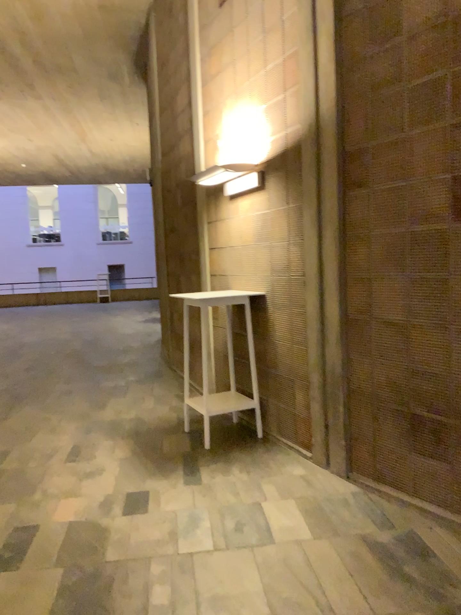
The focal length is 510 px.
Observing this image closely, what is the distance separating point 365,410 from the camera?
3.14m

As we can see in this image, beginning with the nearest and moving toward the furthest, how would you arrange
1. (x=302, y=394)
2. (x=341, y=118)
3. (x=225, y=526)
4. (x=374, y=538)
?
(x=374, y=538), (x=225, y=526), (x=341, y=118), (x=302, y=394)

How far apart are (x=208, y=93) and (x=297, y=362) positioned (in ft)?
8.73

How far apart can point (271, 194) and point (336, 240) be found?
0.81m

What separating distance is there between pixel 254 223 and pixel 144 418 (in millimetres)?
2011

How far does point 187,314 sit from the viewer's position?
4266mm

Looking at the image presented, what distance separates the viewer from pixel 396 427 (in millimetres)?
2945

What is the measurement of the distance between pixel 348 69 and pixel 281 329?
5.86 feet

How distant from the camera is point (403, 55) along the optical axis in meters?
2.69

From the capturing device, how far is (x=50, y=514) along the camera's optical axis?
296cm

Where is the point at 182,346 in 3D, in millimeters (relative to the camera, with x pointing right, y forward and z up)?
(-396, 4316, -381)

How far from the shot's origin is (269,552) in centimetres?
249

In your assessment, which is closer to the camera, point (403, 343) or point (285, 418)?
point (403, 343)

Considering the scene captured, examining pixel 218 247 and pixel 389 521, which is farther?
pixel 218 247

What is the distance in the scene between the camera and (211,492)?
3152 mm

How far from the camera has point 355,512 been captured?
2.85 meters

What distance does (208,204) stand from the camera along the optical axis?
4938mm

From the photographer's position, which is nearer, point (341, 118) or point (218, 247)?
point (341, 118)

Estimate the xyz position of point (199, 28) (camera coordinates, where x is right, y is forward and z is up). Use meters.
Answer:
(-0.28, 4.78, 2.54)

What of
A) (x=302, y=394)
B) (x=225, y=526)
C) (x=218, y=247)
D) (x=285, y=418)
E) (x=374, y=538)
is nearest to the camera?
(x=374, y=538)

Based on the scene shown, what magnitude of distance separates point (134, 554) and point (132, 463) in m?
1.13

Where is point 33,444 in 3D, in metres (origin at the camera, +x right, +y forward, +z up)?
(-1.57, 4.09, -1.15)

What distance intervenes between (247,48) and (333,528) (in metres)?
3.45
